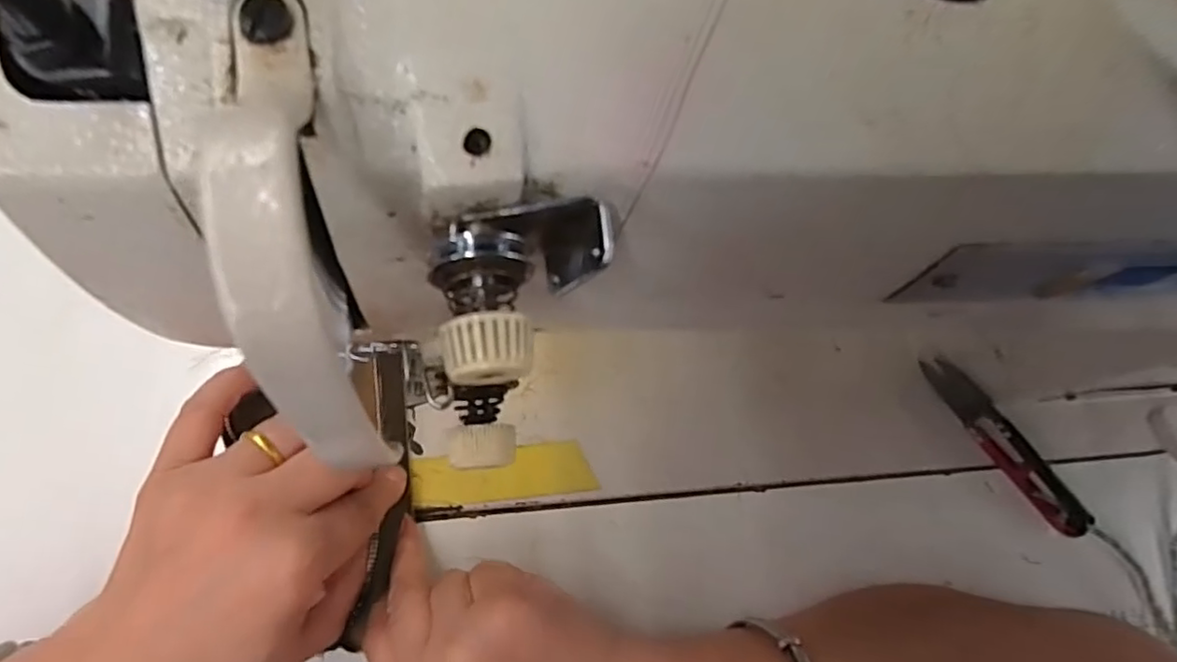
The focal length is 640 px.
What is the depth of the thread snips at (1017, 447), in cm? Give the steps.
Edges: (930, 358), (1083, 535)
Physical size ≈ 11.4 cm
Apparent size = sqrt((1083 - 930)^2 + (535 - 358)^2) = 234 px
Depth = focal length * physical size / apparent size = 640 * 11.4 / 234 = 31.2 cm
